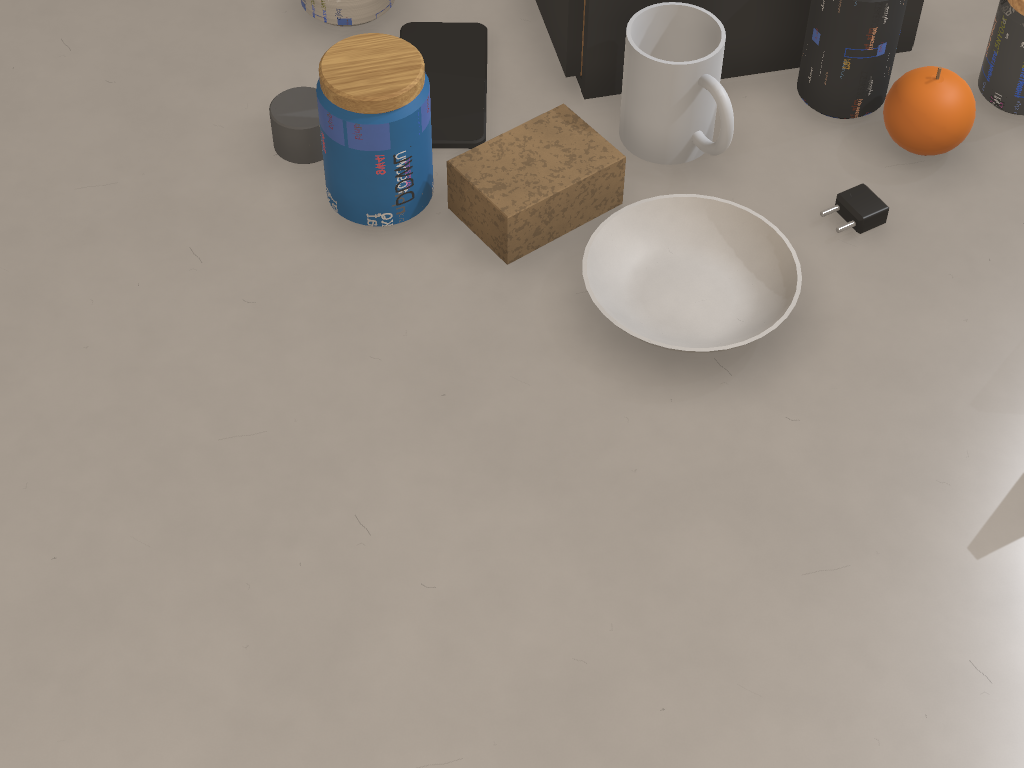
Prompt: does the camera sit more than 0.54 meters from the mug near (674, 91)
Response: Yep.

Prompt: please estimate depth for the cylinder near (296, 125)
Use m. Number only.
Response: 1.26

Prompt: What's the camera depth reading for the box near (535, 183), in m? Number only.
Response: 1.20

Prompt: Which is closer to the camera if you compare the surface at (800, 62) and the surface at (373, 414)?
Response: surface at (373, 414)

Prompt: Work out how far the phone near (454, 79) is from the camera's viewpoint. Use m. Number only.
Response: 1.34

Prompt: What's the camera's distance to the surface at (122, 468), in m? Number only.
Response: 1.10

